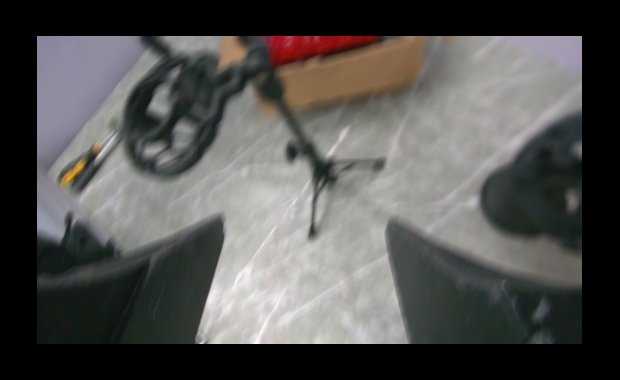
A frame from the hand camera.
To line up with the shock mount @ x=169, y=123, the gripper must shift left.
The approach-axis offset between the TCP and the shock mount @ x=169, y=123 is 2.8 inches.
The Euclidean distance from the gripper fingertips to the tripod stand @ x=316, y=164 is 8.9 inches.
